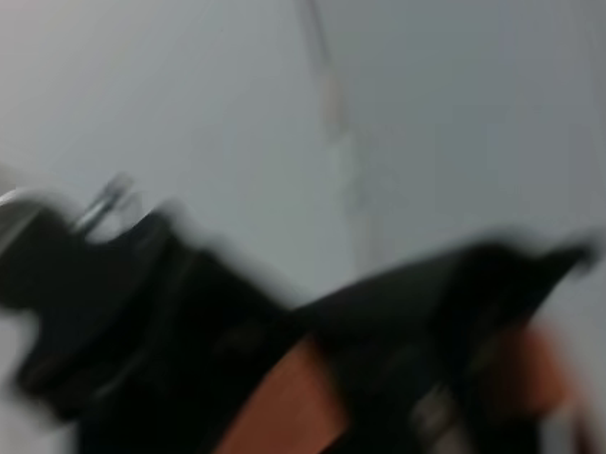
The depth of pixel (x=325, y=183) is 1.06 metres.
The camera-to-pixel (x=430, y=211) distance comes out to 0.98 metres.
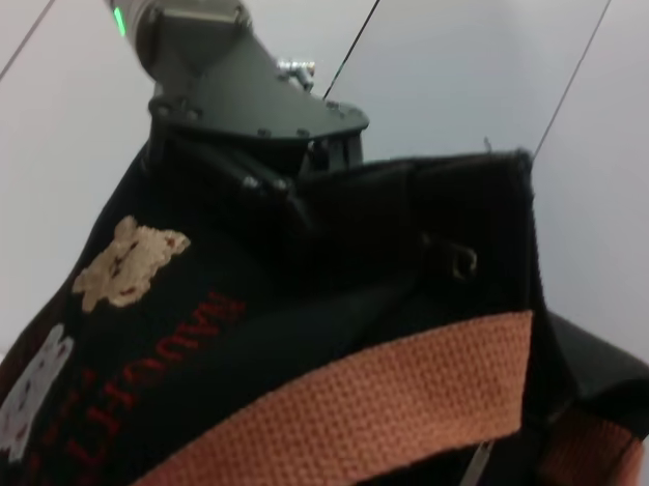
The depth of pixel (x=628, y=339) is 0.71 metres.
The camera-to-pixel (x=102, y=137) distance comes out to 0.82 metres.
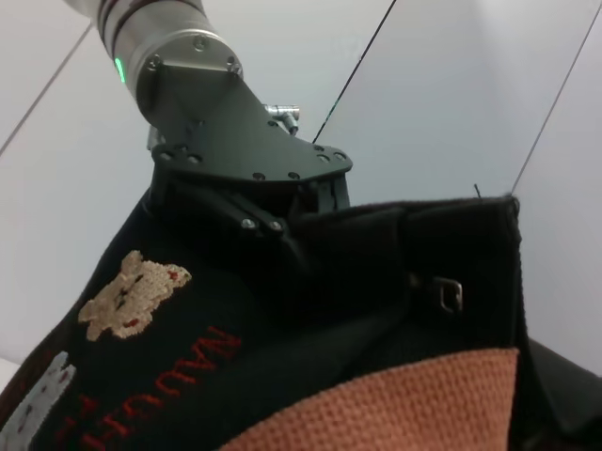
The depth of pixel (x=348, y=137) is 0.90 metres.
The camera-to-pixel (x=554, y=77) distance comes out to 0.78 metres.
